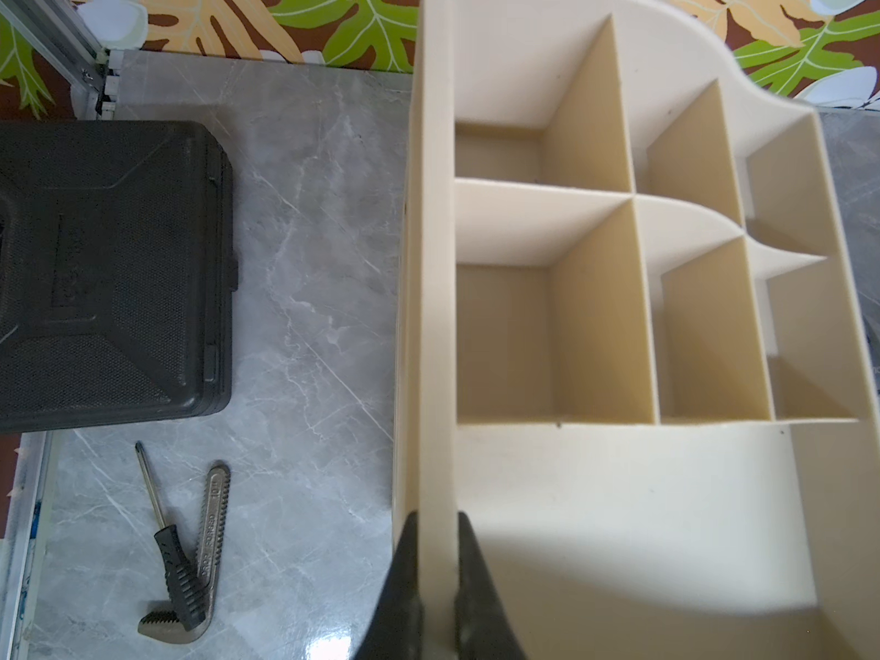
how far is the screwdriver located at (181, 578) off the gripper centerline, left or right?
Estimate: 19.6 centimetres to the left.
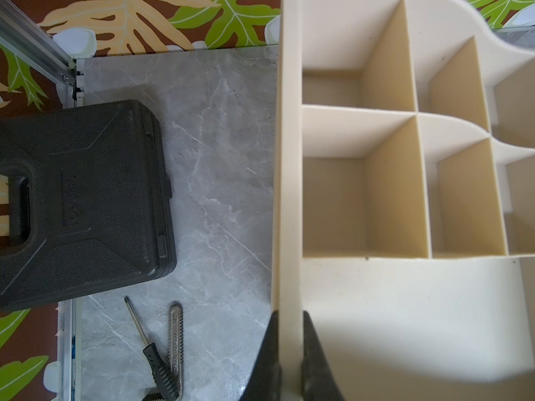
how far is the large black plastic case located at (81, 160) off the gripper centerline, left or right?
Estimate: 26.6 centimetres to the left.
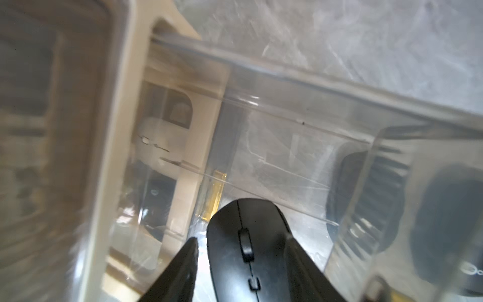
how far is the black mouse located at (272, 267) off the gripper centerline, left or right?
Estimate: 1.9 centimetres to the right.
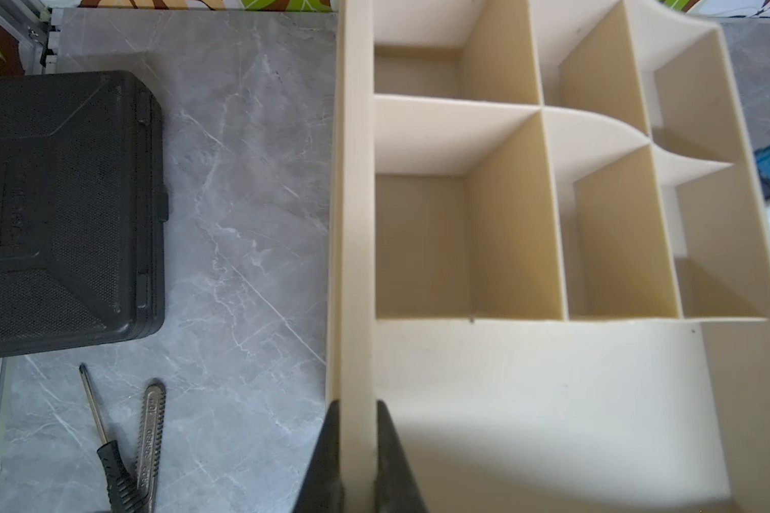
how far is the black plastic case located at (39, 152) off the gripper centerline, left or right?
Estimate: 27.3 centimetres to the left.
